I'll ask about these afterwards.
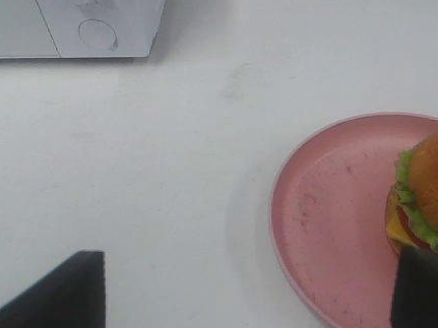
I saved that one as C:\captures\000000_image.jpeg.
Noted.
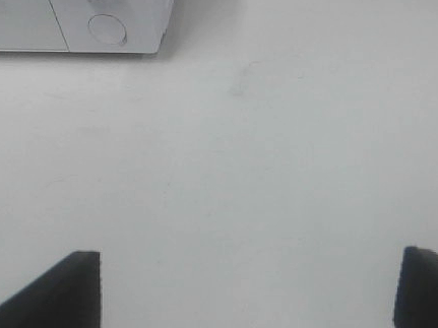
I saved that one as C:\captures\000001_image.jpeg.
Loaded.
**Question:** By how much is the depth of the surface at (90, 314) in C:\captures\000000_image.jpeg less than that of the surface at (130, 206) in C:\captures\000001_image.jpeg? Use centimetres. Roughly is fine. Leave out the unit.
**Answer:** 31

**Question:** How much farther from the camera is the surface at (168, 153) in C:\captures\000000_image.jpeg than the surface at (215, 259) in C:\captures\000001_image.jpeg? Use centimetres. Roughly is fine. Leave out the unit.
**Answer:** 7

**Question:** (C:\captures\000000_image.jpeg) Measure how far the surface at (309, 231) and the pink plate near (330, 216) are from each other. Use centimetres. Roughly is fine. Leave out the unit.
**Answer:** 2

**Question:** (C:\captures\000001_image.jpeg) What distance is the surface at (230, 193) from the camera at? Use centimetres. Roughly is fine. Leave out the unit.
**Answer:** 42

